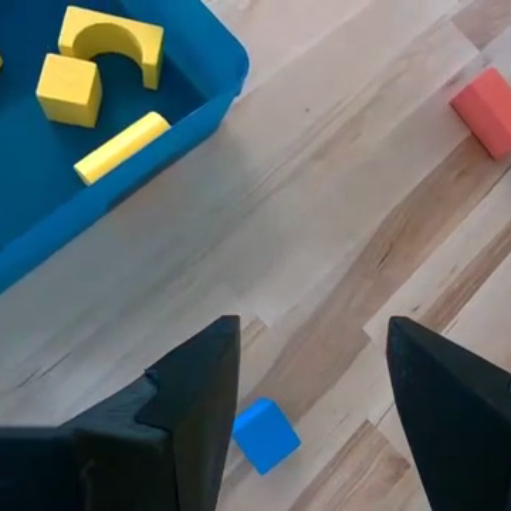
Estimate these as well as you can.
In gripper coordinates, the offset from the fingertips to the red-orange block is 6.0 in right, 1.6 in up and 10.5 in forward.
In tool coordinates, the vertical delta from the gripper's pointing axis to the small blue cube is 5.1 in down.
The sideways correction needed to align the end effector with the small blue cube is 0.7 in left.
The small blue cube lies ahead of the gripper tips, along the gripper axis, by 4.6 in.
